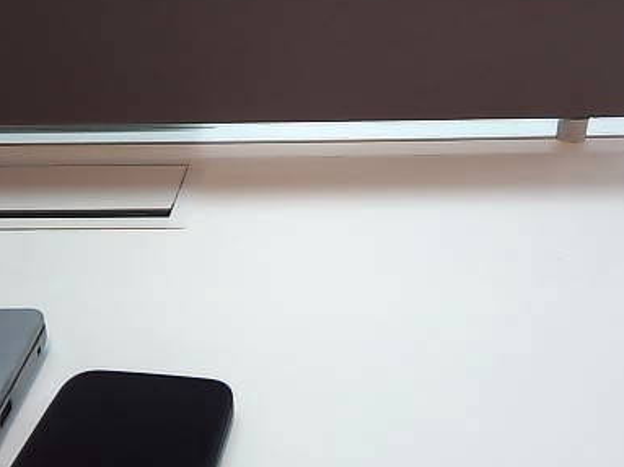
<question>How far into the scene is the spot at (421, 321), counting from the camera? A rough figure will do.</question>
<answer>Around 41 cm.</answer>
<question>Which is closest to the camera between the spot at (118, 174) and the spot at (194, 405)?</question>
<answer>The nearer one is the spot at (194, 405).</answer>
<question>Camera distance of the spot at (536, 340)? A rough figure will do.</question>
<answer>It's roughly 39 cm from the lens.</answer>
